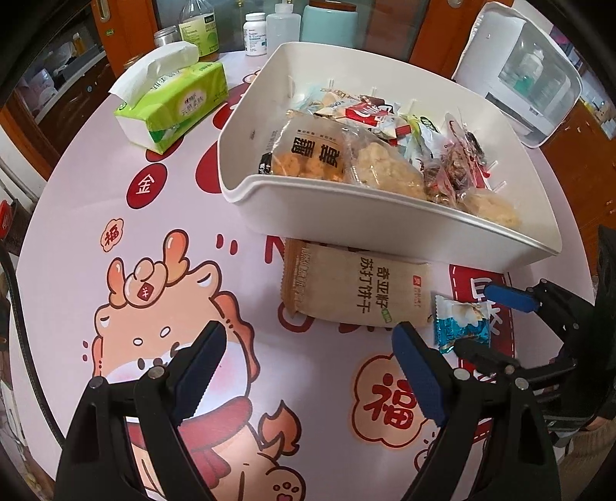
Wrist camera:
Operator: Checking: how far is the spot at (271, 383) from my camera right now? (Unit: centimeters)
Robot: Around 16.3 centimeters
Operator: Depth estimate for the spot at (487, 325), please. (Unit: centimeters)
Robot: Around 16.3 centimeters
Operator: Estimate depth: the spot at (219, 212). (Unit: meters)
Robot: Around 0.208 meters
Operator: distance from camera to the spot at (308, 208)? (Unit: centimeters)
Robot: Around 14.3 centimeters
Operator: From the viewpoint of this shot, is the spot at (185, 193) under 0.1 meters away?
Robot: Nope
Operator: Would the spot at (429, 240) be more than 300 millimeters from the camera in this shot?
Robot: Nope
